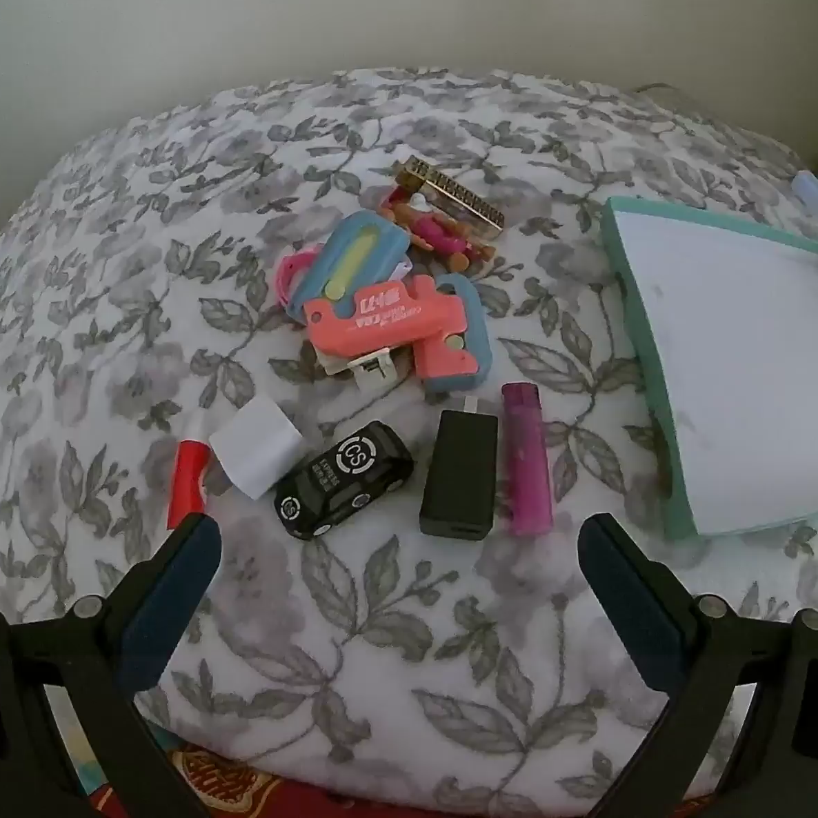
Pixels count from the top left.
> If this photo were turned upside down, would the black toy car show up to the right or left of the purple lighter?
right
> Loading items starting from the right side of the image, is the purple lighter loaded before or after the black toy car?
before
